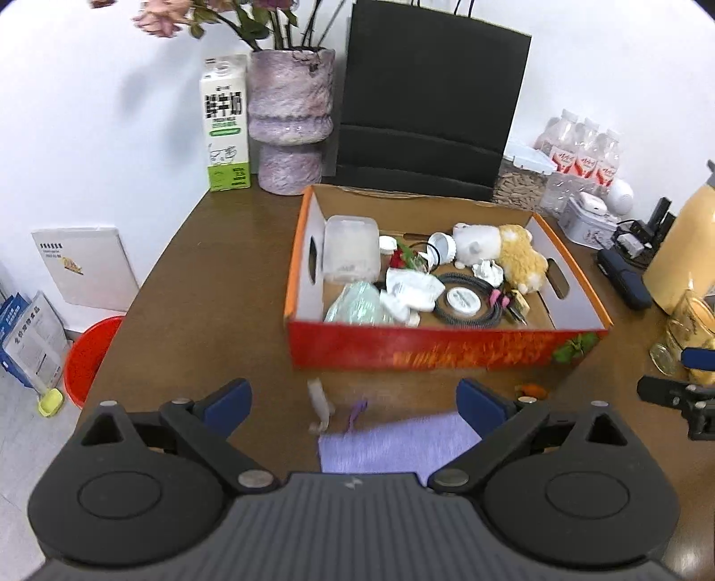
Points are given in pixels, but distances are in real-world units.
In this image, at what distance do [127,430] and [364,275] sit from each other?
31.1cm

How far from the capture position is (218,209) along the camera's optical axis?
0.478 m

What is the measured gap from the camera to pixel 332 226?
39.0 cm

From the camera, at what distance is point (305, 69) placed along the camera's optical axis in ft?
1.209

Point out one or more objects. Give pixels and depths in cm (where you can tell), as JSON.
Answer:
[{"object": "purple clip", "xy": [358, 409], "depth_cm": 27.1}, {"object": "lilac cloth", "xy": [398, 443], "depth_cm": 24.6}, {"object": "orange cardboard box", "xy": [447, 347], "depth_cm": 26.9}, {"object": "plush toy", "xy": [521, 257], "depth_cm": 37.5}, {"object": "clear tub", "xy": [351, 248]}, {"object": "milk carton", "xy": [226, 125], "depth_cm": 44.4}]

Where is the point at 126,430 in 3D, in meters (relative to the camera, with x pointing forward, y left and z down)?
(0.067, 0.060, 0.034)

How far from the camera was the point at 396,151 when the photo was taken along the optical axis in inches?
18.18

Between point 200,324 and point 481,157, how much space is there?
17.70 inches

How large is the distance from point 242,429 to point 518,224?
1.440ft

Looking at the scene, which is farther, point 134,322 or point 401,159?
point 401,159

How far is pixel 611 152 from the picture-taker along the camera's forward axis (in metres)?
0.474

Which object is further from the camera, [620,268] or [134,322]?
[620,268]

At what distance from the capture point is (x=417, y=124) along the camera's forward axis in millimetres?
430

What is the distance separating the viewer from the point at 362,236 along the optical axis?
0.381 m

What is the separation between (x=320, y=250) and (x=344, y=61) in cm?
32.7

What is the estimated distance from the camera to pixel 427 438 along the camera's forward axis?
0.250 m

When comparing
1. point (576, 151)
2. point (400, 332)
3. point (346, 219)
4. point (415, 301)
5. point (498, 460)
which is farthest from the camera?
point (576, 151)

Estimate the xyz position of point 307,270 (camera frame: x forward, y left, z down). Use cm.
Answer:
(31.3, 4.5, -2.7)
